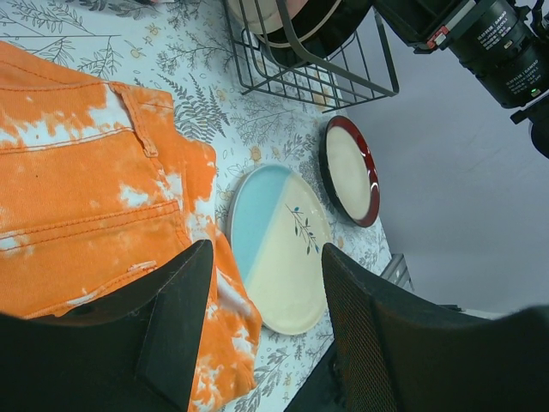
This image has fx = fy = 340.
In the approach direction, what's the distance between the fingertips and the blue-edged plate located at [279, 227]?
Around 0.167 m.
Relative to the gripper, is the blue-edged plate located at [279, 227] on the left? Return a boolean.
False
